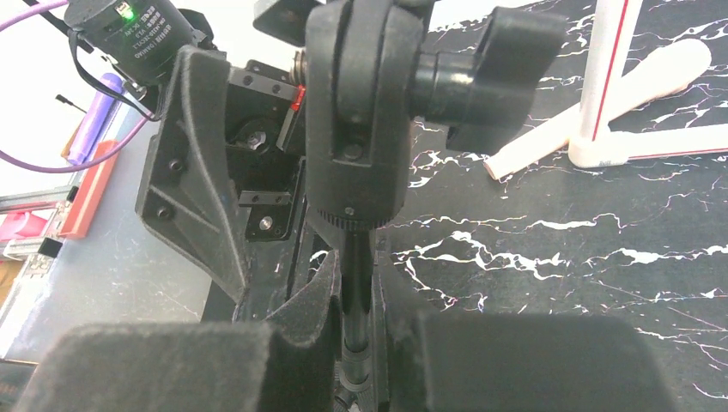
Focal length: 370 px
Q1. Along the viewing direction, how far away is the spot at pixel (594, 362)?
A1. 1.2 inches

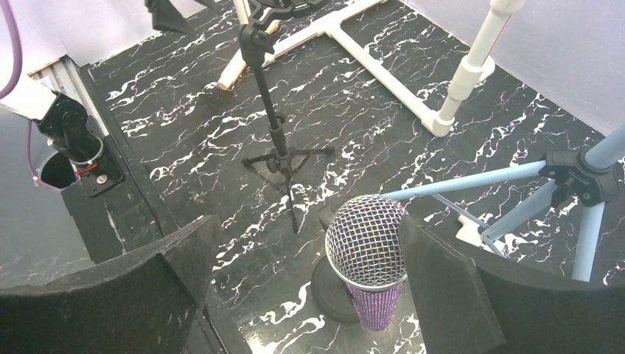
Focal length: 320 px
Q2. Along the viewing direction, how far away is the spot at pixel (115, 107)?
A2. 27.2 inches

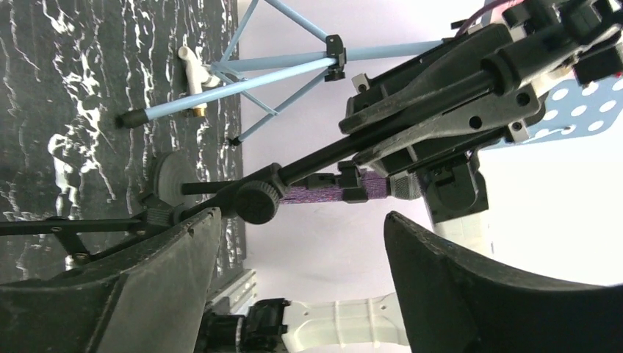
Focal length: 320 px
Q3. Along the viewing direction, how far away is the spot at pixel (229, 132)?
A3. 28.2 inches

